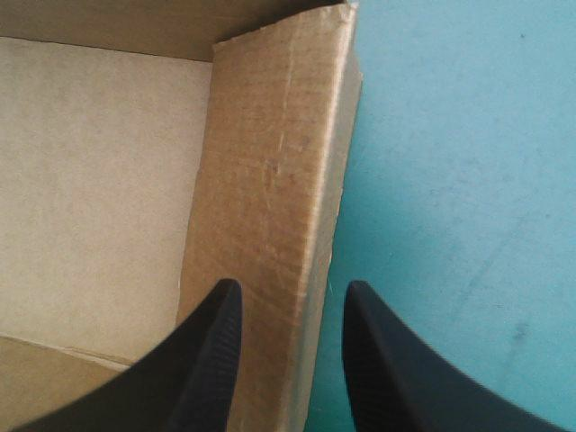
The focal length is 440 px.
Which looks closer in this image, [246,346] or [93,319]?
[246,346]

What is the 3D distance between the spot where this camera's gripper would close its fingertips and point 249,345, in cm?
3.8

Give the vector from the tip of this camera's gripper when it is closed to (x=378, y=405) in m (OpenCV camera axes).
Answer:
(0.016, 0.007, -0.039)

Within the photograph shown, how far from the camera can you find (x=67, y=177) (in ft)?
0.85

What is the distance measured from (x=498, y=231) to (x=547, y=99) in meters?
0.07

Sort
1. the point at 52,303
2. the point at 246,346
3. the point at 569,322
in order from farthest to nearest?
1. the point at 52,303
2. the point at 569,322
3. the point at 246,346

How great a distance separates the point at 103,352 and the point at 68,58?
16.9cm

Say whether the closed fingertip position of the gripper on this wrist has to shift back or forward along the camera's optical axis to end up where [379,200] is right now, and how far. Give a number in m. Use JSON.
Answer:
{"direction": "forward", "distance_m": 0.111}

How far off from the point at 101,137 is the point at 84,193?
0.112ft

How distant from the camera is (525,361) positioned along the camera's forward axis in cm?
22.3

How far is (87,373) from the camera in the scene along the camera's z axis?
24.1 cm

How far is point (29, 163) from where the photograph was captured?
0.859ft

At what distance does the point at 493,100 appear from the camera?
225 mm

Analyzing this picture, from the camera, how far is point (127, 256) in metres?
0.25

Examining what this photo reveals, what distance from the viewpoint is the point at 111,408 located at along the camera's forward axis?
63 millimetres

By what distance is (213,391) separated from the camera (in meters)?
0.09

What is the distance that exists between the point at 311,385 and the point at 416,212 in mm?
108

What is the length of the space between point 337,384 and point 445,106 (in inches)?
6.16

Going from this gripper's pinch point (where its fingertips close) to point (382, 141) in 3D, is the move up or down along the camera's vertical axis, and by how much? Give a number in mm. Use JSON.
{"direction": "up", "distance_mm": 60}

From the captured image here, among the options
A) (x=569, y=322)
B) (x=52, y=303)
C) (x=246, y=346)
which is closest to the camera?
(x=246, y=346)

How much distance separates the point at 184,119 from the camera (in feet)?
0.80

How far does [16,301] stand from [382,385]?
260 millimetres

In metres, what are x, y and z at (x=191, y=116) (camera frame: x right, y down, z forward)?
(-0.052, -0.043, 0.244)

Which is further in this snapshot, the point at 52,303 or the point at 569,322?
the point at 52,303

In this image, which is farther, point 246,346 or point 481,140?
point 481,140

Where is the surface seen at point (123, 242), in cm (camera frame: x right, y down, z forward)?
(-9.3, 2.7, 25.4)

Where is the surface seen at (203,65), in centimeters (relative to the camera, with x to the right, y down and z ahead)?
(-4.5, -7.0, 24.1)
